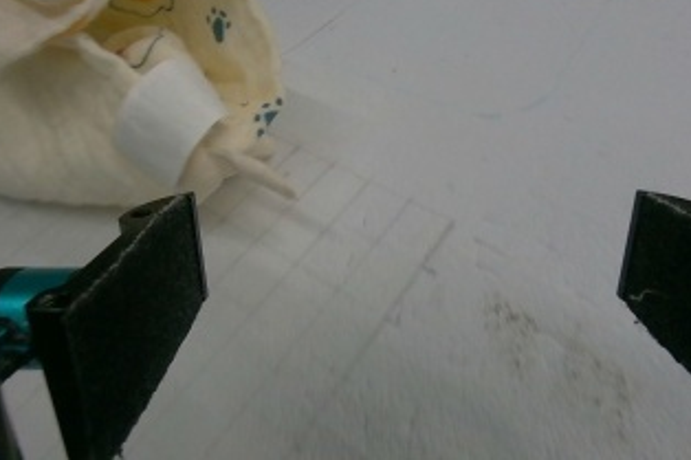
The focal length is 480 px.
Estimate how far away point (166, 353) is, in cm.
8.1
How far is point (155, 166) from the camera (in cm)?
17.1
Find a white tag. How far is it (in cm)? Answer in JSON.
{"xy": [170, 106], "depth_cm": 16.4}
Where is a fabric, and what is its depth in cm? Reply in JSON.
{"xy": [64, 16], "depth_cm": 15.5}
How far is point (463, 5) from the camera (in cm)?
28.9
